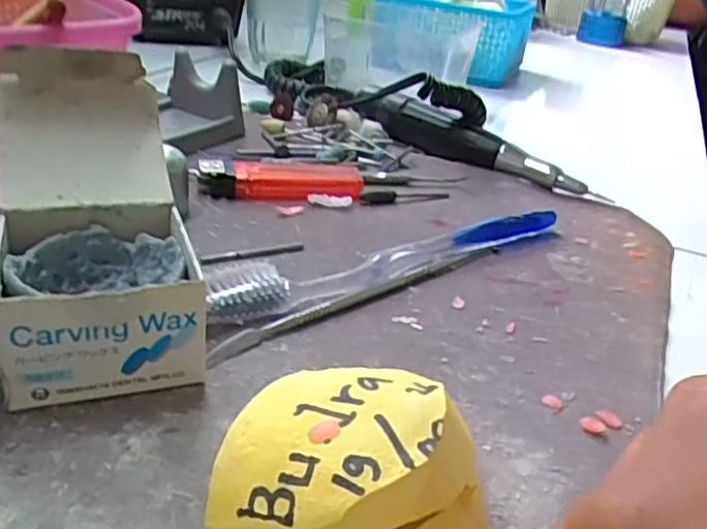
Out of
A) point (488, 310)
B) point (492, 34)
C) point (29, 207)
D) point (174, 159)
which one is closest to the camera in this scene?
point (29, 207)

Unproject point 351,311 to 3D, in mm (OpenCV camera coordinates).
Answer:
(-1, 17, 254)

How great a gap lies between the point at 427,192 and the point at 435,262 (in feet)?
0.281

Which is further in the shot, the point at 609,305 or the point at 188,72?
the point at 188,72

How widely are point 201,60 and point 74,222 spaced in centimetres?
43.6

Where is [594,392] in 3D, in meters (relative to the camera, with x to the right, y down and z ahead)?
(0.079, 0.042, 0.230)

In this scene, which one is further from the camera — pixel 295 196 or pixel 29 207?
pixel 295 196

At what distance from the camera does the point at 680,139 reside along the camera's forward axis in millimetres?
1065

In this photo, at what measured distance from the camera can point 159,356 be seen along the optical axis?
199 mm

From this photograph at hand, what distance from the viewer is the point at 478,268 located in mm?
299

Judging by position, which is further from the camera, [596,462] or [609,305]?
[609,305]

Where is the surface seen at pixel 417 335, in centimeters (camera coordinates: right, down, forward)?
(2.2, 2.5, 24.7)

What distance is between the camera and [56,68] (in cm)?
24.0

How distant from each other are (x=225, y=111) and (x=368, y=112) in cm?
8.7

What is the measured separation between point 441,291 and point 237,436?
136 mm

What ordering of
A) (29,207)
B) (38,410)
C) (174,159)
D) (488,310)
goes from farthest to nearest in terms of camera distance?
(174,159) → (488,310) → (29,207) → (38,410)

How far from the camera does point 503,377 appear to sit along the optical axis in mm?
232

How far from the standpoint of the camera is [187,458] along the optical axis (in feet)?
0.603

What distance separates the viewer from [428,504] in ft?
0.468

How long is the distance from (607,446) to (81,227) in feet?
0.578

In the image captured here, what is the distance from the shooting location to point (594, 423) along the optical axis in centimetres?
21.3

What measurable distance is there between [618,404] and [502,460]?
0.052 metres

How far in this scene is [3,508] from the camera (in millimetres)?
163
